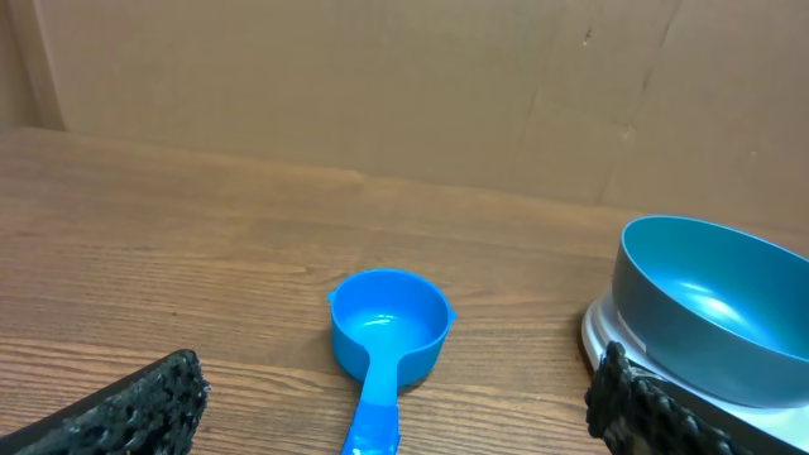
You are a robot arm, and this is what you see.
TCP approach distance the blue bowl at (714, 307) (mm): 223
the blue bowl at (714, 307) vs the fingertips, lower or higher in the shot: higher
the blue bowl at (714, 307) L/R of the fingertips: right
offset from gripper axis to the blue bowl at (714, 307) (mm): right: 274, down: 150
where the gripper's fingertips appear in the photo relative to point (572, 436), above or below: above
